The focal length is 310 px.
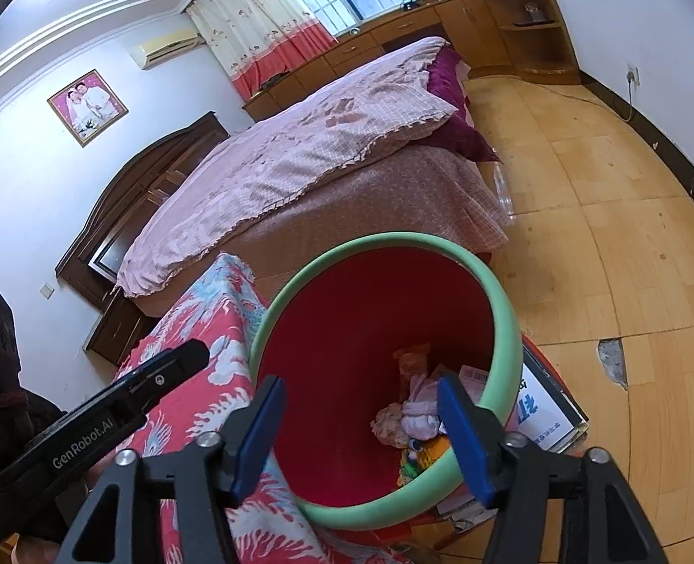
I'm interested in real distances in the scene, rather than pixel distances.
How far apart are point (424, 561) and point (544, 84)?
2.506 m

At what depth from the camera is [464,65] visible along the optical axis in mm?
1576

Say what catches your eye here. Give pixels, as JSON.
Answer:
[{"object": "floor", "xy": [632, 234]}]

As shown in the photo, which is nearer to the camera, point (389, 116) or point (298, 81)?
point (389, 116)

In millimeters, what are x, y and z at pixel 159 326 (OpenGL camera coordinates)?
(-315, -69, -439)

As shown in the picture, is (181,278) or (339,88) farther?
(339,88)

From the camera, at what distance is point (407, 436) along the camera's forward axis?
355 millimetres

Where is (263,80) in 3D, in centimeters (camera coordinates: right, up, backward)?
(-92.9, 222.9, -275.5)

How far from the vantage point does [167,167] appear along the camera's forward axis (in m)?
2.167

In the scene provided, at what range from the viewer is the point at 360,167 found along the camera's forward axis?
0.614 m

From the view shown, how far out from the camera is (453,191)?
22.59 inches

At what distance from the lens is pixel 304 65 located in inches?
97.14

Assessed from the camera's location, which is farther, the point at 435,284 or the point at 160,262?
the point at 160,262

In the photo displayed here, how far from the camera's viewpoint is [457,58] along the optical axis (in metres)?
1.506

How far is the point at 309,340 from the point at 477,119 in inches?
68.03

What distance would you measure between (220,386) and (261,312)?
6.52 inches

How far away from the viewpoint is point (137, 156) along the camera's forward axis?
1917 mm

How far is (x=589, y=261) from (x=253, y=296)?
83.7 centimetres
